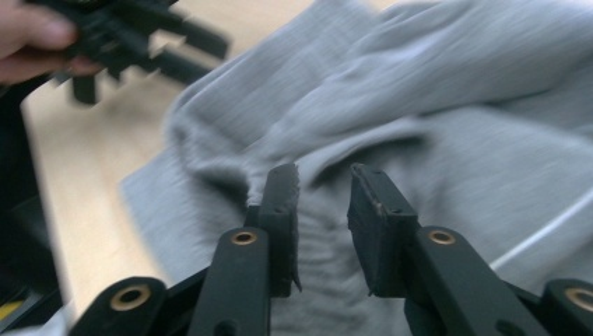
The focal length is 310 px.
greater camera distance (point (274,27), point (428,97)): point (274,27)
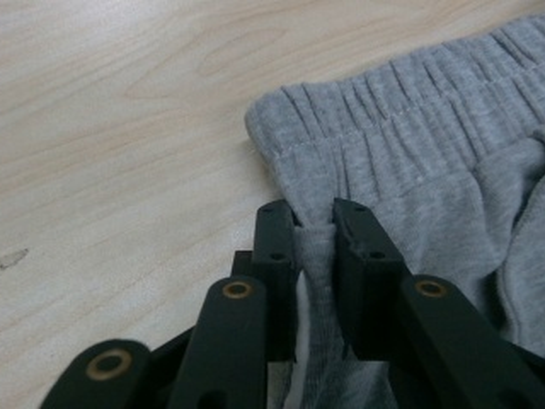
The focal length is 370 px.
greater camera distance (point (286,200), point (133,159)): point (133,159)
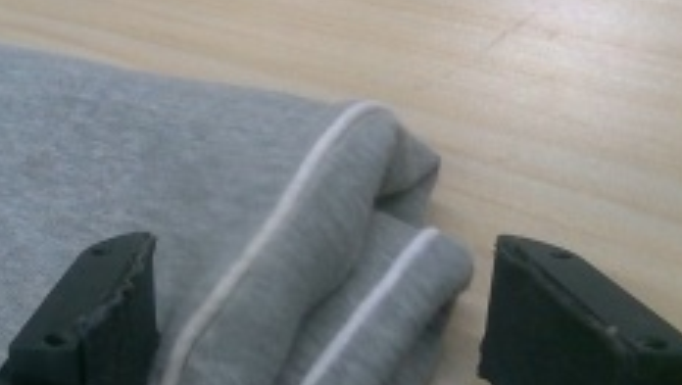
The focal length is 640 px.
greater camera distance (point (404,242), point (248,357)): point (404,242)
